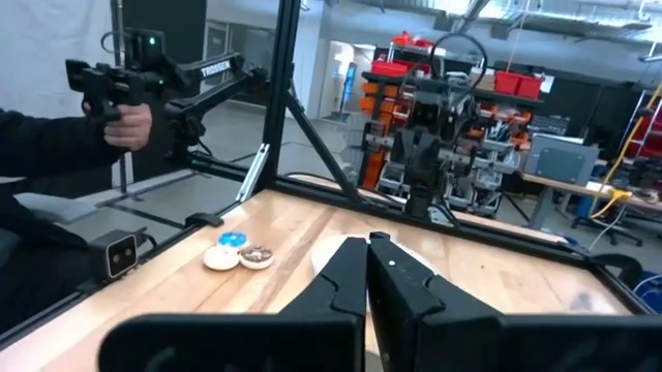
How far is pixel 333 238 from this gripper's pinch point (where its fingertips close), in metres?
0.462

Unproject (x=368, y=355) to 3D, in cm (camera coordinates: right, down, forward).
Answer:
(3.6, 17.1, 34.0)

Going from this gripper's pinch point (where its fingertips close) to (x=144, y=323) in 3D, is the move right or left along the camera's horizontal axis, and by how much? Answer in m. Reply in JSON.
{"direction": "left", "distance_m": 0.030}

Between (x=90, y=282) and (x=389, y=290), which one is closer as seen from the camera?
(x=389, y=290)

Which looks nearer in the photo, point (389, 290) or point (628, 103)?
point (389, 290)

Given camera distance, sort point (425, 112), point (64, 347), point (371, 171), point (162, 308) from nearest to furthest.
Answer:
1. point (64, 347)
2. point (162, 308)
3. point (425, 112)
4. point (371, 171)

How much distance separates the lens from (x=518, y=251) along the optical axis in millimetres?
693

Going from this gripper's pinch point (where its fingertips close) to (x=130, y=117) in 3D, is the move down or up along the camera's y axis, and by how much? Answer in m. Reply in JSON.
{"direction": "up", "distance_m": 0.130}

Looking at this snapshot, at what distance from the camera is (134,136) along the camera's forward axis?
1.762 ft

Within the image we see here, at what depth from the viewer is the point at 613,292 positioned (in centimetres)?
59.0

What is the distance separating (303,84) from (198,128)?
4114 mm

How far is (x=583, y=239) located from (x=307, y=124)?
3388mm

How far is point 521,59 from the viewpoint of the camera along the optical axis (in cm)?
402.1

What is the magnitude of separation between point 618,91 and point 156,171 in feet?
15.131

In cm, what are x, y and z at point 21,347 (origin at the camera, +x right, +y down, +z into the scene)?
(-27.5, 14.1, 29.3)

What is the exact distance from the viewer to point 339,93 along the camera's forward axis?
15.473ft

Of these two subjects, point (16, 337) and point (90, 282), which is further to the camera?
point (90, 282)

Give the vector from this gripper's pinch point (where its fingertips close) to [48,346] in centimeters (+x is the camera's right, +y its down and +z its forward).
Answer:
(-26.6, 12.4, 18.9)

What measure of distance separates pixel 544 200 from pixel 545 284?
205.8cm

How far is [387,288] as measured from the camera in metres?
0.078

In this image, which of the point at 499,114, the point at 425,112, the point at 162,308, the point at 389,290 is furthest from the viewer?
the point at 499,114

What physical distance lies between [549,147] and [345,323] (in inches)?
93.05

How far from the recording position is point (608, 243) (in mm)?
3226

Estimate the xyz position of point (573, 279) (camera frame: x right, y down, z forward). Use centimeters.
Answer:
(44.8, 17.0, 61.8)

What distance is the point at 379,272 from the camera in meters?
0.084

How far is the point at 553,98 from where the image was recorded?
3554 millimetres

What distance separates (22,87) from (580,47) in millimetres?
5072
